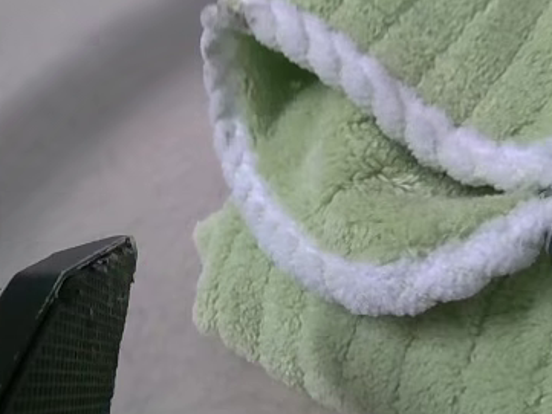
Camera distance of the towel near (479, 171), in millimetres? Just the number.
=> 114
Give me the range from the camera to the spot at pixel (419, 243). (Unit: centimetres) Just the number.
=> 11.3
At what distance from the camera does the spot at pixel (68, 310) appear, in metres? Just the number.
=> 0.074
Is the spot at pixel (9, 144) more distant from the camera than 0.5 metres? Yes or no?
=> No.
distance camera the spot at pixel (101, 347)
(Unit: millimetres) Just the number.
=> 85
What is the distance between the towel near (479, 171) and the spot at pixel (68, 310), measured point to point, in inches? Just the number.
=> 3.1
